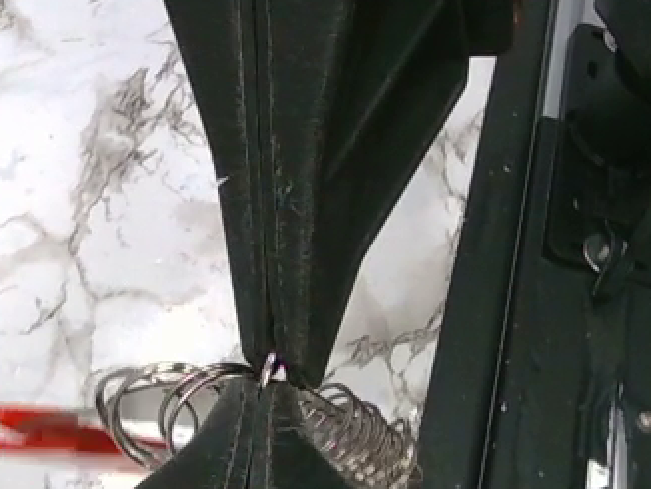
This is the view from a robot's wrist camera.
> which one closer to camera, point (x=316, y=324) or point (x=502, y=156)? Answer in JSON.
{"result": "point (x=316, y=324)"}
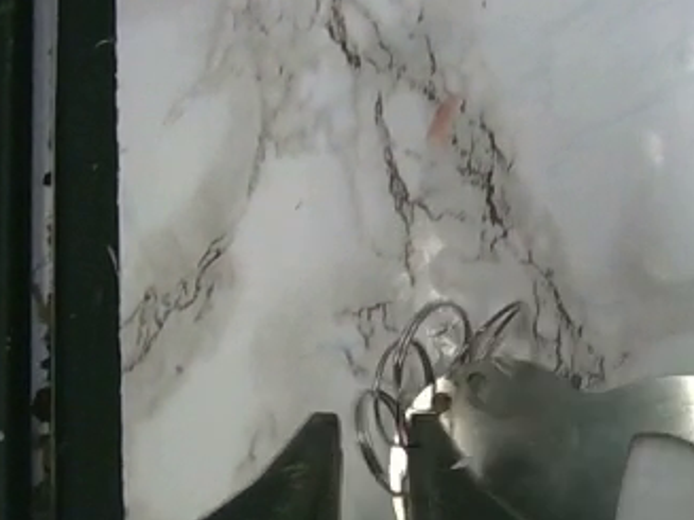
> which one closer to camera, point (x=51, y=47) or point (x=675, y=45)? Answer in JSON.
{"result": "point (x=675, y=45)"}
